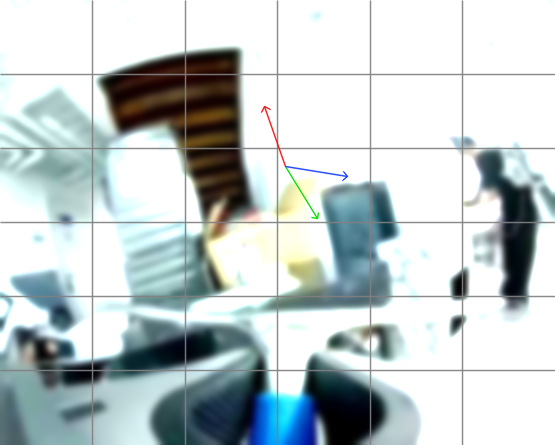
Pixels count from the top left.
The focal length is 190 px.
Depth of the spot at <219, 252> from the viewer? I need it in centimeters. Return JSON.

{"result_cm": 92.6}

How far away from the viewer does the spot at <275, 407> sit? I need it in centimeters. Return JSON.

{"result_cm": 6.4}

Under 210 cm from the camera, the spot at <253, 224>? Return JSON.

{"result": true}

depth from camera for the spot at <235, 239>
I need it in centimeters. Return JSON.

{"result_cm": 94.3}

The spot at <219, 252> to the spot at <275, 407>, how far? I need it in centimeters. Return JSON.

{"result_cm": 91.2}

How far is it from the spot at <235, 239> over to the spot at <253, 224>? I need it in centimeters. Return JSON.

{"result_cm": 15.0}

